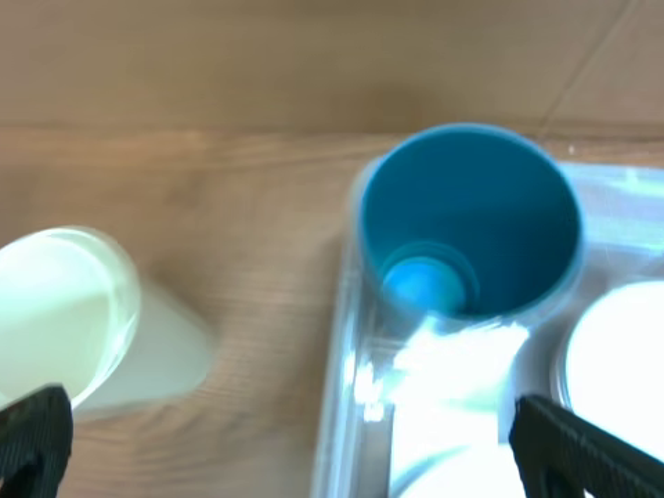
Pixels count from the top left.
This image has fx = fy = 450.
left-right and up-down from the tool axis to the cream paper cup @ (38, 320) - 13.0 centimeters to the left / 5.8 centimeters down.
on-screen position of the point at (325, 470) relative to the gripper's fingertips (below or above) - Below.
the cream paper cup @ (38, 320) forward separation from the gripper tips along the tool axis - 11.6 centimeters.
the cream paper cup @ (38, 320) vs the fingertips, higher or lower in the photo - Higher.
